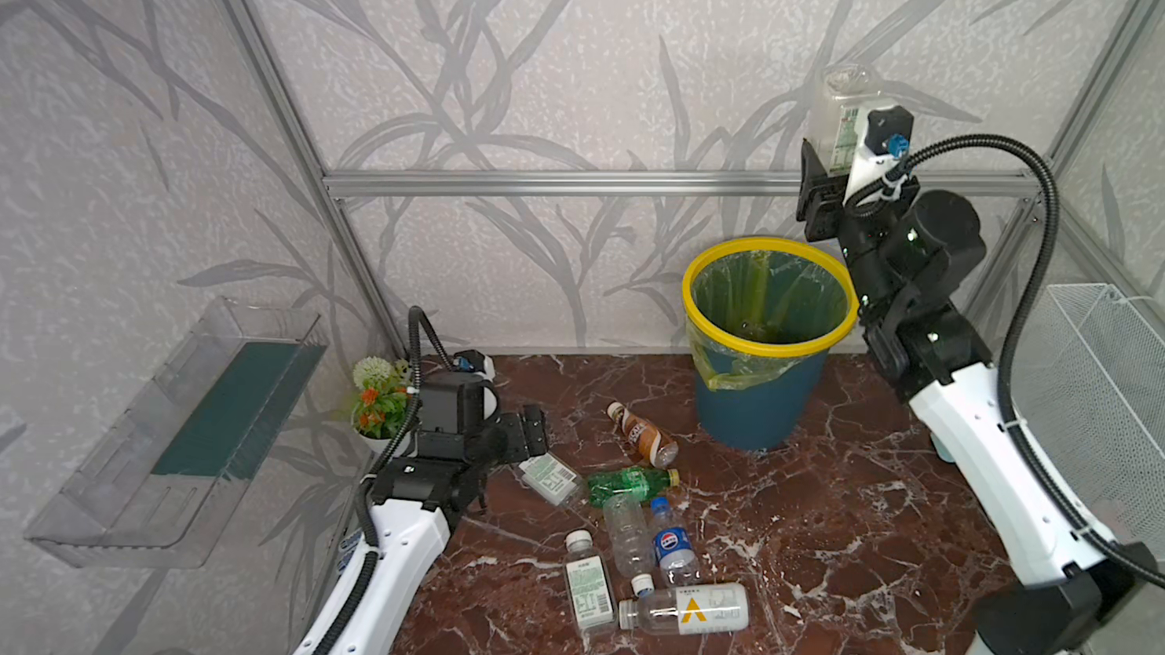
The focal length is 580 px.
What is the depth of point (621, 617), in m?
0.83
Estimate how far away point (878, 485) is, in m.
1.04
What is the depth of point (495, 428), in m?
0.71
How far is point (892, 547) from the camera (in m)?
0.96
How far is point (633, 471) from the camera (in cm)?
100.7
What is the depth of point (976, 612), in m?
0.52
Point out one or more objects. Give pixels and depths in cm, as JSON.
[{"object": "clear Pepsi bottle blue cap", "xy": [678, 562], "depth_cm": 87.2}, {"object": "blue bin with yellow rim", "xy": [757, 392], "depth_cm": 89.2}, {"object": "clear unlabelled plastic bottle", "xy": [628, 519], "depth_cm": 92.8}, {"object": "crushed green plastic bottle", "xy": [628, 482], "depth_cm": 99.4}, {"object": "brown Nescafe coffee bottle", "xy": [644, 445], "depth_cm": 102.5}]
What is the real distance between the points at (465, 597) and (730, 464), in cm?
50.0
